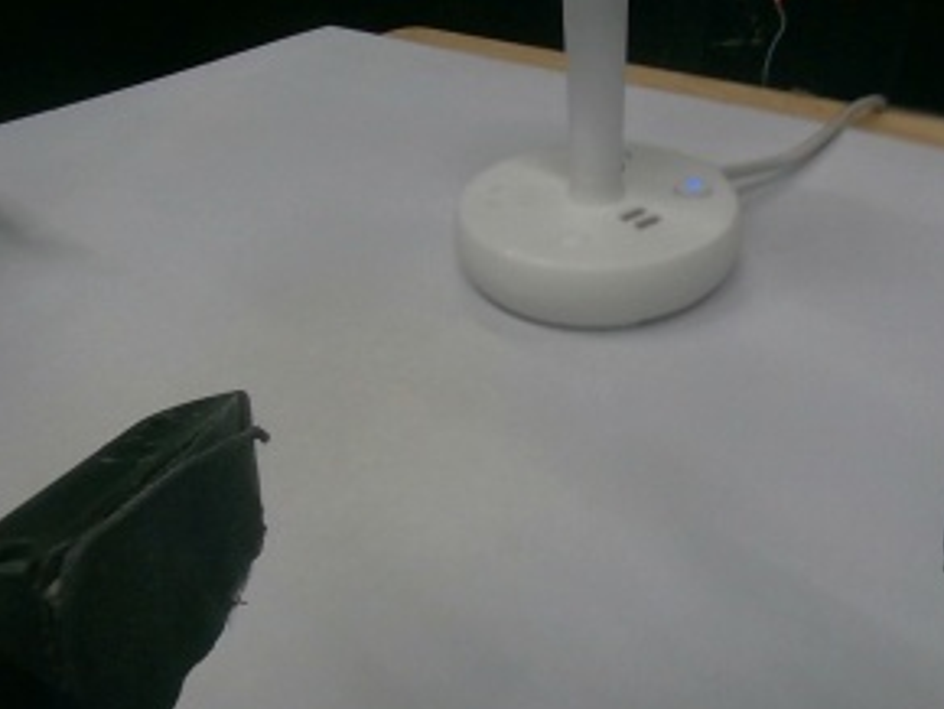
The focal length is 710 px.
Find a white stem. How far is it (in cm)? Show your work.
Location: (590, 69)
Opposite edges: (571, 97), (623, 97)
Span in the image = 623 − 571 = 52 px
True span ≈ 1.9 cm
Depth = focal length × true span / span in the image = 710 × 1.9 / 52 = 25.9 cm
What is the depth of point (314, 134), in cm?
44.1
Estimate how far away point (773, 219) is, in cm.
32.8
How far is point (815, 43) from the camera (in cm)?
160.0
